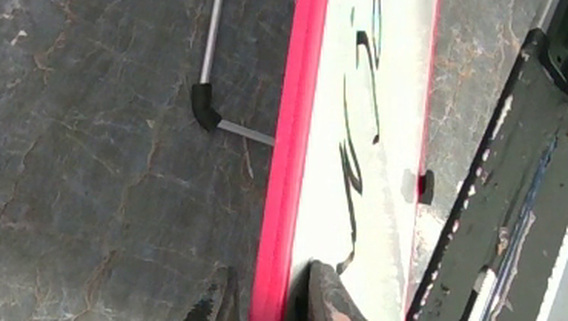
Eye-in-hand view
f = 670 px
Need the closer of point (x=46, y=11) and point (x=458, y=20) to the camera. Of the two, point (x=46, y=11) and point (x=458, y=20), the one nearest the camera is point (x=46, y=11).
Which is farther from the spot the photo was taken from, point (x=114, y=246) or point (x=355, y=240)? Between point (x=355, y=240) and point (x=114, y=246), the one that lies farther from the camera is point (x=114, y=246).
Point (x=161, y=109) or point (x=553, y=260): which one is nearer the camera? Checking point (x=161, y=109) against point (x=553, y=260), the one with less depth is point (x=161, y=109).
Tell me the distance from the camera to point (x=82, y=26). The scene depth at point (x=82, y=26) is 32.9cm.
